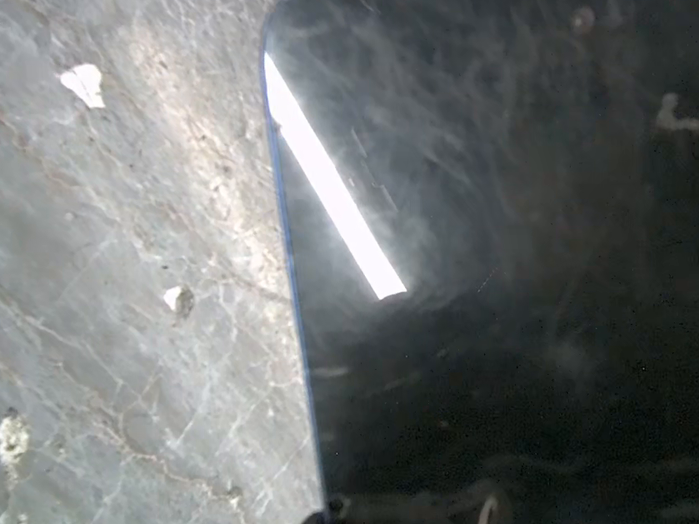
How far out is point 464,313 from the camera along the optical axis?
81 millimetres

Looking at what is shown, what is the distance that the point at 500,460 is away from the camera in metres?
0.084

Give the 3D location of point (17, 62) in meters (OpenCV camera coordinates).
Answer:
(-0.070, -0.044, 0.161)

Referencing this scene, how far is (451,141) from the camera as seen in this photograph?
0.248ft

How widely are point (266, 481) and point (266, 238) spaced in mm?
58

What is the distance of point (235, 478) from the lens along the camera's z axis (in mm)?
163

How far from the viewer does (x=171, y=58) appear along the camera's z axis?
0.493 feet

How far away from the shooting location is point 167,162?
6.09 inches

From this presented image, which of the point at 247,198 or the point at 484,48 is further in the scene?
the point at 247,198

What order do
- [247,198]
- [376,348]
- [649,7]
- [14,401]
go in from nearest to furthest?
[649,7] → [376,348] → [247,198] → [14,401]

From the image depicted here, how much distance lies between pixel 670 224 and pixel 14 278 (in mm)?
155

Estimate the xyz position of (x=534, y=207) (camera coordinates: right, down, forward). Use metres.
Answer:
(0.025, -0.007, 0.074)

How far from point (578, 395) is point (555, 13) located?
0.164 ft

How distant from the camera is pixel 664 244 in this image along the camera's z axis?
68mm

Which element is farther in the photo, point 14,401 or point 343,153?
point 14,401

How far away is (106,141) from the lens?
158mm

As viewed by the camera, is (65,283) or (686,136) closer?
(686,136)

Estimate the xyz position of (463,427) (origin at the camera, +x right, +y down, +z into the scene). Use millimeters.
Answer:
(17, 23, 85)

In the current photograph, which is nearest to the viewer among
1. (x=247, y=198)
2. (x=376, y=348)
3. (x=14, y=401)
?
(x=376, y=348)

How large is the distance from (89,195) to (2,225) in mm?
21

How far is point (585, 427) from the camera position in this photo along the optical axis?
0.078 m
